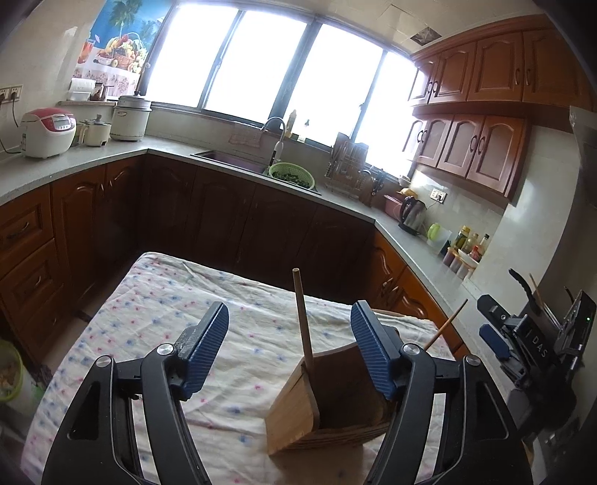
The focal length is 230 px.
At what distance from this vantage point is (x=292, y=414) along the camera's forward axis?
17.0cm

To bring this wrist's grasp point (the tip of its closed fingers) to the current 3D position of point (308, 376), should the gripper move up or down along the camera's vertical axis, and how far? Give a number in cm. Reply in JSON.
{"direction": "down", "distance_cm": 8.0}

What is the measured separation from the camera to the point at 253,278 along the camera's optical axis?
4.861ft

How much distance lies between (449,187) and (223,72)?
205.2cm

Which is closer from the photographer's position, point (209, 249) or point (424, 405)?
point (424, 405)

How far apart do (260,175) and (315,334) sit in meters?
1.028

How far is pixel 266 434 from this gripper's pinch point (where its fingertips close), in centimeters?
21.6

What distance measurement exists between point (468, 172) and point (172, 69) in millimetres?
2407

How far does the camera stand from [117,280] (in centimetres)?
110.2

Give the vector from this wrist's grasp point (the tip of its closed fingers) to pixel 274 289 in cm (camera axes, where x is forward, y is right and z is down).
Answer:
(34.9, -2.6, 6.0)

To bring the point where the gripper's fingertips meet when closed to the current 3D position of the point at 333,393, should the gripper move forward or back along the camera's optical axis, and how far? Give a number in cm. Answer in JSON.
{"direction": "forward", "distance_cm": 6.0}

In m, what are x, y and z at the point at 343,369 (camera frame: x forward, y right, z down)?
(0.188, 0.053, 0.116)

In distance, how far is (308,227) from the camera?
1316mm

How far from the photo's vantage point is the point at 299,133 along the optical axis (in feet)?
5.363

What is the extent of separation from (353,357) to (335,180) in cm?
153.2

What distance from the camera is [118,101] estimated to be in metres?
0.952

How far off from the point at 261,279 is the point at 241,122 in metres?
1.274

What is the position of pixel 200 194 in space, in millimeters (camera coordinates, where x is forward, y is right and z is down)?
(1228, -494, -284)

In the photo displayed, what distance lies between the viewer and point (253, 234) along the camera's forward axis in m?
1.342

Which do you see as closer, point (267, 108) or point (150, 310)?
point (150, 310)

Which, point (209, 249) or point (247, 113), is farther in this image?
point (247, 113)

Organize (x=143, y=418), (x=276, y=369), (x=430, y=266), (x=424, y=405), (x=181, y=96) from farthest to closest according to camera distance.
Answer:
(x=181, y=96)
(x=430, y=266)
(x=276, y=369)
(x=143, y=418)
(x=424, y=405)

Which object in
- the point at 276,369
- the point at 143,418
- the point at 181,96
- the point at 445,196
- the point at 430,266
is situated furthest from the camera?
the point at 181,96

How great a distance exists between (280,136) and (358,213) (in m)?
0.832

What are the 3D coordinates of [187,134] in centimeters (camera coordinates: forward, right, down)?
(157.5, -80.3, -88.2)

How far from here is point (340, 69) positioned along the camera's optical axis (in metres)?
1.522

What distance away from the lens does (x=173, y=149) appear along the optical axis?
1221mm
